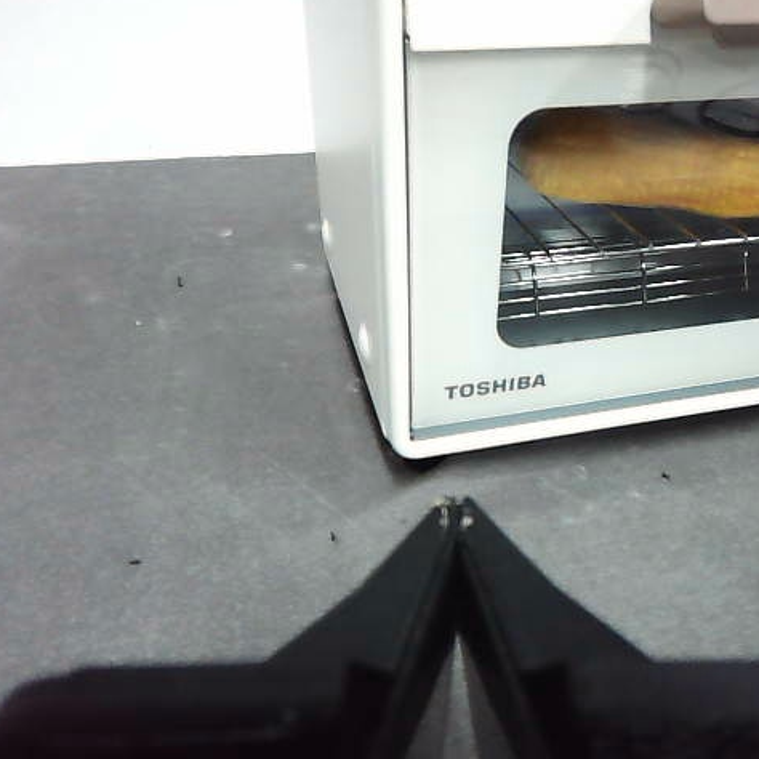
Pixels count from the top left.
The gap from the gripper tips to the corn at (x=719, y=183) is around 20.2 centimetres.
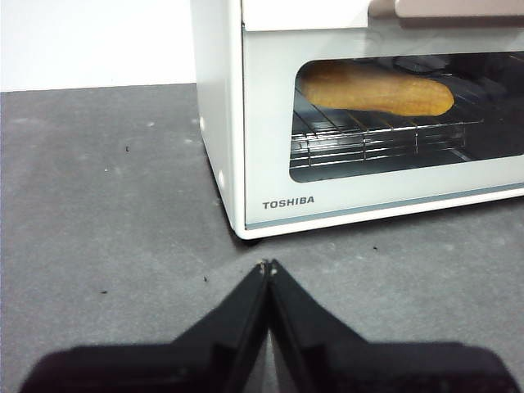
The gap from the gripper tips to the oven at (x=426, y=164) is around 22.6 centimetres.
